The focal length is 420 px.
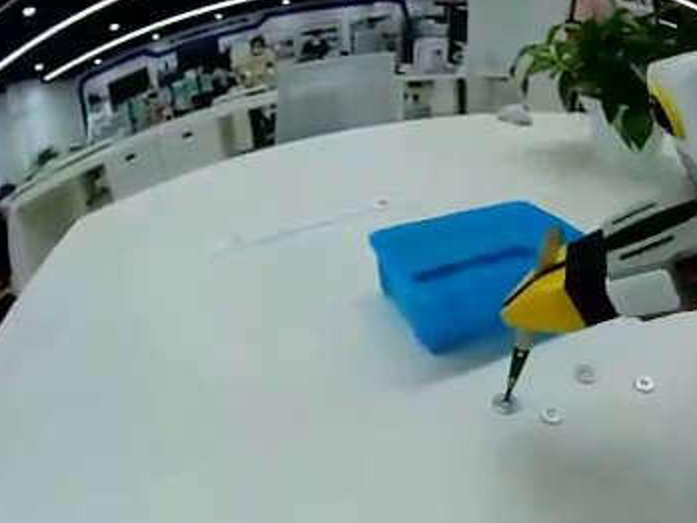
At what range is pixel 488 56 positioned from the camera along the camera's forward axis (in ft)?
9.025

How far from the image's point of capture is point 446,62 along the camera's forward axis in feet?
9.055

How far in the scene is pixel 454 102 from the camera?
10.952 ft

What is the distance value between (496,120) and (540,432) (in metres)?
0.958

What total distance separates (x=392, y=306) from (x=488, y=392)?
12.6 centimetres

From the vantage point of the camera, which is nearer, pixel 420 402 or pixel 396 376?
pixel 420 402

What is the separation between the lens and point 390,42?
2.890 meters

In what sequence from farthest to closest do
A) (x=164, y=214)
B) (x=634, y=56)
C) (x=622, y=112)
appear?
(x=164, y=214) → (x=622, y=112) → (x=634, y=56)

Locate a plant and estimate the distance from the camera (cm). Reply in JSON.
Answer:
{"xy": [608, 52], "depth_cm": 52.3}

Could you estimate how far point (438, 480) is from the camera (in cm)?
21.1

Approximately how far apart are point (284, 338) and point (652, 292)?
281 mm

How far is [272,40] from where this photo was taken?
183.18 inches

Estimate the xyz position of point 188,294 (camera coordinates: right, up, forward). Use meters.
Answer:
(-0.182, -0.029, 0.455)

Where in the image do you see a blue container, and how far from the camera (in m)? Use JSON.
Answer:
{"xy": [468, 268], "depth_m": 0.389}

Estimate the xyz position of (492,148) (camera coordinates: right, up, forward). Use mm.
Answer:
(263, 226, 768)

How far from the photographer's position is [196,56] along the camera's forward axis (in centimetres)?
414.2

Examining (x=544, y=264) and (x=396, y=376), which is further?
(x=396, y=376)

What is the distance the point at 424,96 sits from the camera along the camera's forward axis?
3.403 m

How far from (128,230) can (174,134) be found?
5.714 feet
